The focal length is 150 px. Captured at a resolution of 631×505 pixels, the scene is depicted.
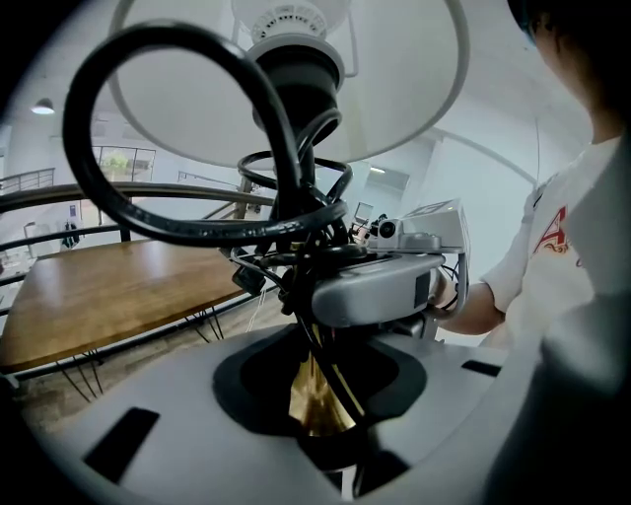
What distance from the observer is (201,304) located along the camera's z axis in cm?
41.8

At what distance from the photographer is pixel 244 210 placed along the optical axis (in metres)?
2.703

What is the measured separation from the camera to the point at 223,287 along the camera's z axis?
0.536 metres

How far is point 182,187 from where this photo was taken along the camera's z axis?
694 mm

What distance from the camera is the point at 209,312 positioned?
115.2 centimetres
